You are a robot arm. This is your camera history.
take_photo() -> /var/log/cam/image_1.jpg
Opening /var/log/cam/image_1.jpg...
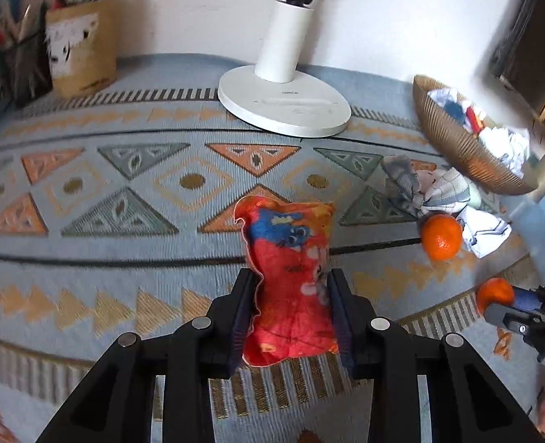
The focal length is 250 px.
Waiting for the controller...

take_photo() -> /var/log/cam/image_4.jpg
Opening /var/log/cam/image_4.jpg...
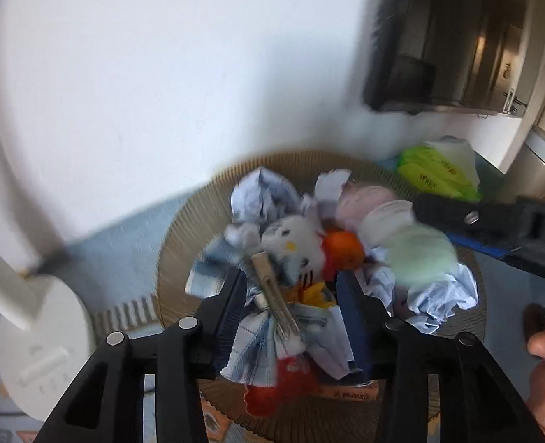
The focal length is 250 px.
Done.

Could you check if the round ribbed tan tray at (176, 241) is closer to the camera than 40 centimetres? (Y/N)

Y

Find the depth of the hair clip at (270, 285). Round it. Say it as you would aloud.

Fourteen centimetres

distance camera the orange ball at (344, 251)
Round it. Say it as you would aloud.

Seventeen centimetres

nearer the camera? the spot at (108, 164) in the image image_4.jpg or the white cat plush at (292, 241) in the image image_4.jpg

The white cat plush at (292, 241) in the image image_4.jpg

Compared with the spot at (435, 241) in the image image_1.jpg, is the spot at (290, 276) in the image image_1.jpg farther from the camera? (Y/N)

N

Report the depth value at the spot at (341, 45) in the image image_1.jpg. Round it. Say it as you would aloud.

Thirty-one centimetres

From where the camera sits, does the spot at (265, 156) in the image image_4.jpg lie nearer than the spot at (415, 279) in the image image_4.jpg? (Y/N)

N

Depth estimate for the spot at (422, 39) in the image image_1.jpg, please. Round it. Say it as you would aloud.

Twenty-nine centimetres

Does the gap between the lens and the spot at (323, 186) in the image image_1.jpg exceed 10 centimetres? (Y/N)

Y

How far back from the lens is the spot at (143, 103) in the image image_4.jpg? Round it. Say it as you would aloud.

Eighteen centimetres

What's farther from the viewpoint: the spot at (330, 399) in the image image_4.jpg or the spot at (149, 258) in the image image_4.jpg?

The spot at (149, 258) in the image image_4.jpg

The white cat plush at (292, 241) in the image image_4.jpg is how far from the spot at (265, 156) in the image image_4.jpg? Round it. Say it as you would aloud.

Twelve centimetres

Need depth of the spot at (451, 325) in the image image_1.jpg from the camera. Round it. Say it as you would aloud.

Fourteen centimetres

